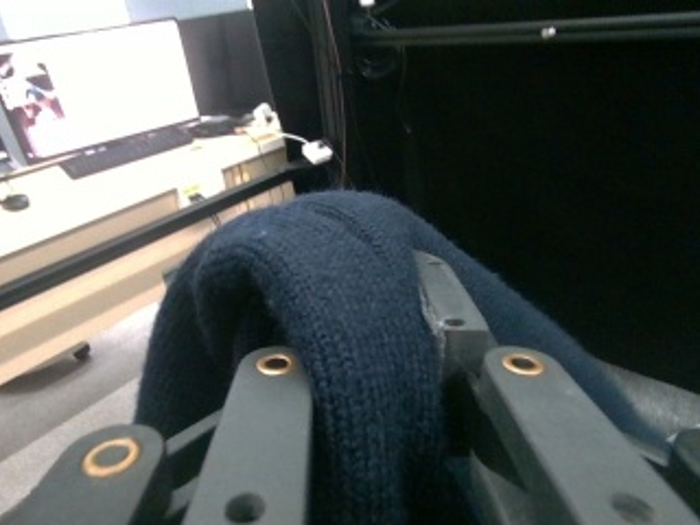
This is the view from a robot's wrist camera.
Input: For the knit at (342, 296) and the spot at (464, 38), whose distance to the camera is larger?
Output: spot at (464, 38)
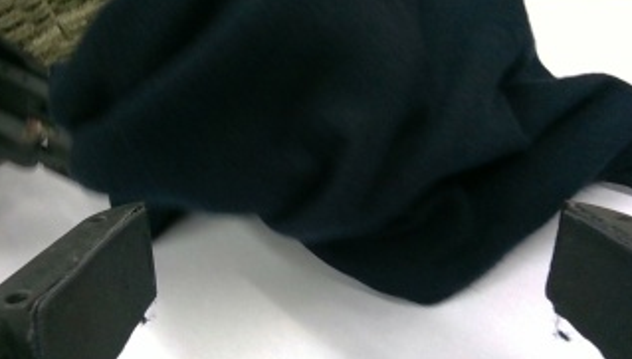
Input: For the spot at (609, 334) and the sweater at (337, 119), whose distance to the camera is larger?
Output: sweater at (337, 119)
